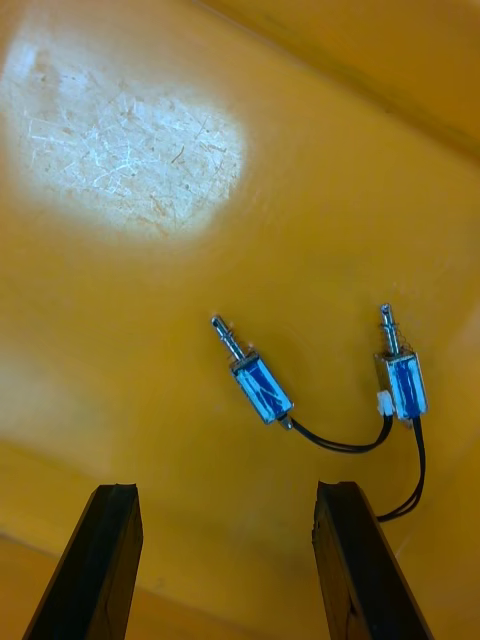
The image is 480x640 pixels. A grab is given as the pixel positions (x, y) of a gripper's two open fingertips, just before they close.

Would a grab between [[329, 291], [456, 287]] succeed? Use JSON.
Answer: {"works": false, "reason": "slips"}

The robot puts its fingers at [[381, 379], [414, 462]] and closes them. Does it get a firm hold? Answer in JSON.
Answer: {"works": false, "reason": "too_narrow"}

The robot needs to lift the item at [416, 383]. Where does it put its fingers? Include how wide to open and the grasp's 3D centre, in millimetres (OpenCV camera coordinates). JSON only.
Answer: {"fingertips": [[359, 421], [437, 413]], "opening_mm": 39, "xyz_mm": [82, 53, 192]}

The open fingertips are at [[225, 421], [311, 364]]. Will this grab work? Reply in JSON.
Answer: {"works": true}

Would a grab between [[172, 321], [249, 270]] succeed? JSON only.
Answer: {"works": false, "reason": "misses"}

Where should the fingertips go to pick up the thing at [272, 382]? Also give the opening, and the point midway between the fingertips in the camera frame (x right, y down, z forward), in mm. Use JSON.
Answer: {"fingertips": [[216, 388], [282, 343]], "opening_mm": 38, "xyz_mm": [9, 26, 184]}

